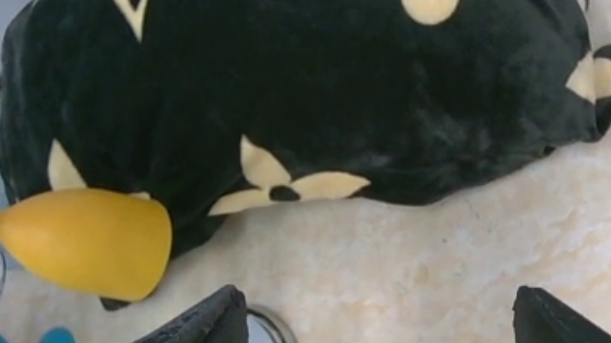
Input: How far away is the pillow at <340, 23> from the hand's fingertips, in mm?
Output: 360
